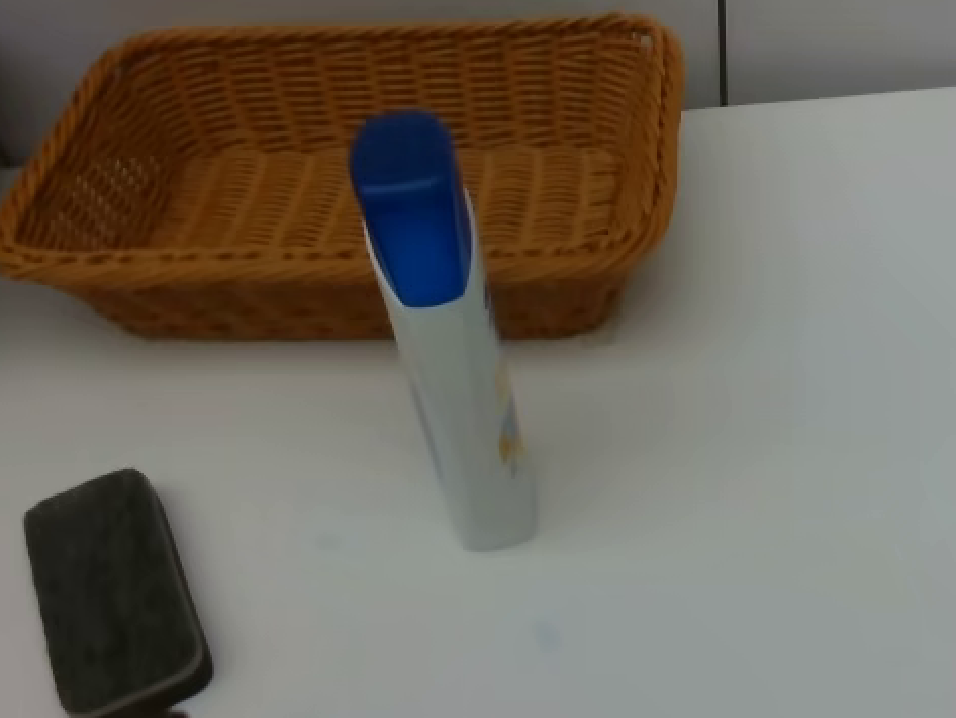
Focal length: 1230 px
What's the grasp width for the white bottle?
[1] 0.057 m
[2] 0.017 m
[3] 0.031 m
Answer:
3
